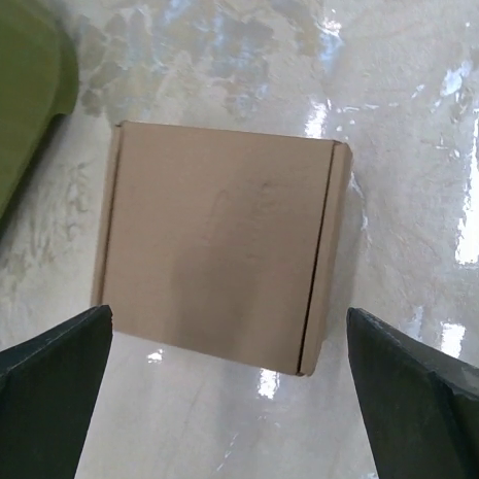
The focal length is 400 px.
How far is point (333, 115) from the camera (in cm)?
22.5
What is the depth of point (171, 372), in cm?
25.6
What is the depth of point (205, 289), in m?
0.182
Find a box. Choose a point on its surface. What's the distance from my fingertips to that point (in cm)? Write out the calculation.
Where the fingertips would meet: at (227, 316), depth ≈ 14.8 cm
Box: at (220, 220), depth ≈ 17.9 cm
Forward = object depth − fingertip depth = 17.9 − 14.8 = 3.1 cm
Right of the fingertips ≈ -0.5 cm
Down from the fingertips ≈ -3.8 cm
Total distance = √(forward² + right² + down²) = √(3.1² + (-0.5)² + (-3.8)²) = 4.9 cm
